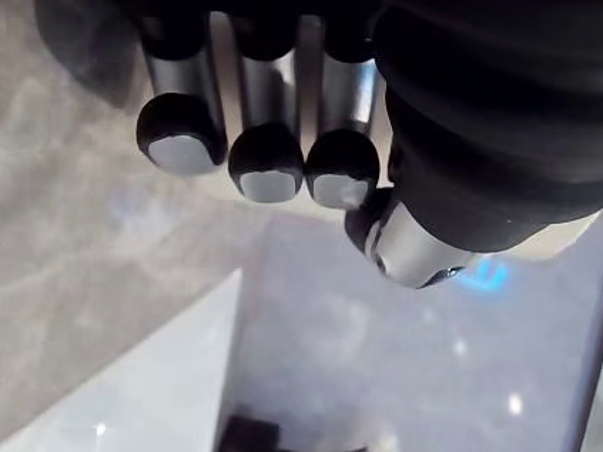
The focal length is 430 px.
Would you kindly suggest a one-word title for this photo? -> Robotics
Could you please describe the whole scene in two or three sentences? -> A robotic hand with black and silver fingers reaches in from the top of the view, with its thumb on the right. Below it are a mottled greyish-beige surface on the left, a white pointed shape at the lower left, and a smooth, pale bluish-grey surface with bright reflections. A small blue glow shows near the thumb, and some dark objects are partly visible at the bottom edge.
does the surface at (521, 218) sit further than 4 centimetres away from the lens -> yep
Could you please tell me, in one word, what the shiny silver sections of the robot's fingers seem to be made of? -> Metal
